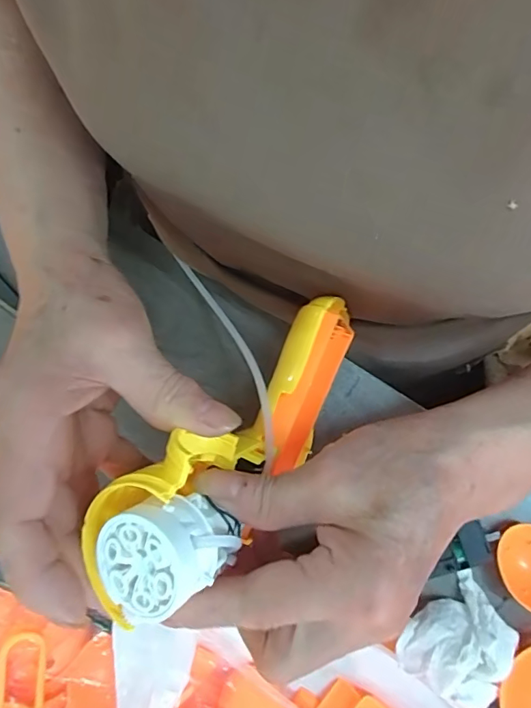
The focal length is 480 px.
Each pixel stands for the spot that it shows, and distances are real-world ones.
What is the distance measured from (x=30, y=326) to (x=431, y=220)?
144 millimetres

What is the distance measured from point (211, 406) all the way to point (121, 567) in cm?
6.1

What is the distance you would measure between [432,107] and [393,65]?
0.053ft

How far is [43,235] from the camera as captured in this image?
0.197 m

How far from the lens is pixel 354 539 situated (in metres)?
0.154

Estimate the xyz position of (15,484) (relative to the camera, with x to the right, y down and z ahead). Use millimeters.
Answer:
(-79, 41, 149)

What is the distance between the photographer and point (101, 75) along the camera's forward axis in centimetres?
17.3

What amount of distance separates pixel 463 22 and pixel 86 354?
0.146m

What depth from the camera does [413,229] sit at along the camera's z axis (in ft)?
0.539

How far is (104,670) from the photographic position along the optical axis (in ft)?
0.754

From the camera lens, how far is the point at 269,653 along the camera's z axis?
166 millimetres

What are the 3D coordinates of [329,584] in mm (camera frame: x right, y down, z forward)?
(20, 73, 149)

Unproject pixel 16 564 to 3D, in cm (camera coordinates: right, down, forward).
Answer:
(-7.6, 6.5, 14.4)

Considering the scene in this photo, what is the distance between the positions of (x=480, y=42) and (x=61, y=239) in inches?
6.21

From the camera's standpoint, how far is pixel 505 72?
126 mm

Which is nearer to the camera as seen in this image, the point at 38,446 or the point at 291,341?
the point at 38,446

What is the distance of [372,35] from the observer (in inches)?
5.27

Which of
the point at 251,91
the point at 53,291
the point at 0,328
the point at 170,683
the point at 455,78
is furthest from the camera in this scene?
the point at 0,328

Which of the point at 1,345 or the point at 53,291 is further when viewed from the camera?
the point at 1,345

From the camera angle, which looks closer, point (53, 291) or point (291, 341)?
point (53, 291)

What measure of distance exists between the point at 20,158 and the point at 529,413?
23.8cm

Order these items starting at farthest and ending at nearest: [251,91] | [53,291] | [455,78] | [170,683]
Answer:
1. [170,683]
2. [53,291]
3. [251,91]
4. [455,78]

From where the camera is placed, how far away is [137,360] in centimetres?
17.0
